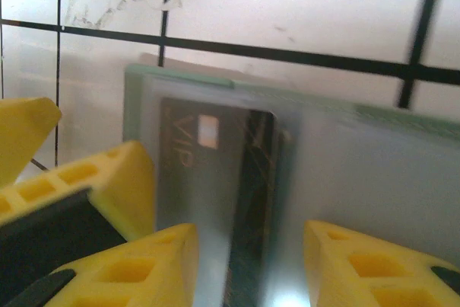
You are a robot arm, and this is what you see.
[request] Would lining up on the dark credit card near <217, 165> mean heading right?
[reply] no
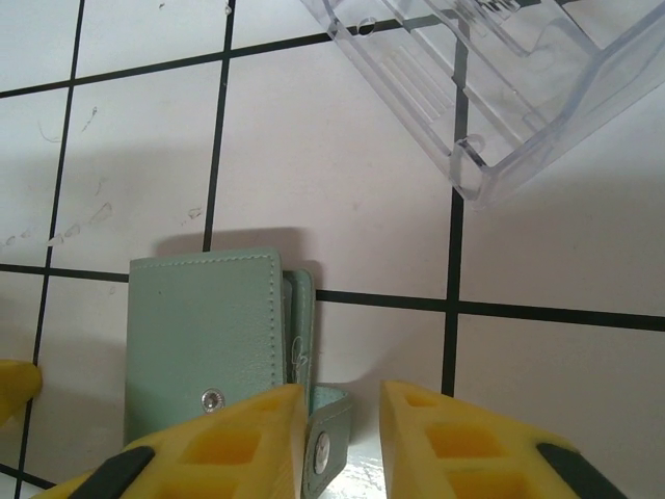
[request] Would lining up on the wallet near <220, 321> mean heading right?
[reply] no
